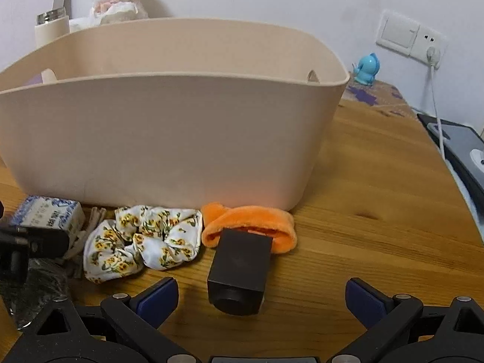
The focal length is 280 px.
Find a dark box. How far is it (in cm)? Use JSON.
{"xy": [239, 269], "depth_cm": 15.2}
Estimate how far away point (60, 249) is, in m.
0.142
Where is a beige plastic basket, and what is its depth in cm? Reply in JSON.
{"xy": [155, 133], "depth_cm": 14.3}
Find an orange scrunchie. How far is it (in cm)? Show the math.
Position in the image: (248, 225)
Opposite edges: (203, 224), (296, 232)
Size in pixels = √((296 - 203)² + (232 - 224)²) = 93 px
True size ≈ 6.3 cm
Distance from the camera = focal length × true size / size in pixels = 280 × 6.3 / 93 = 19.0 cm
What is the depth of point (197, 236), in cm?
18.7
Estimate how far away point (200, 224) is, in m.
0.192
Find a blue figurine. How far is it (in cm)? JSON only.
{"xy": [368, 68], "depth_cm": 48.1}
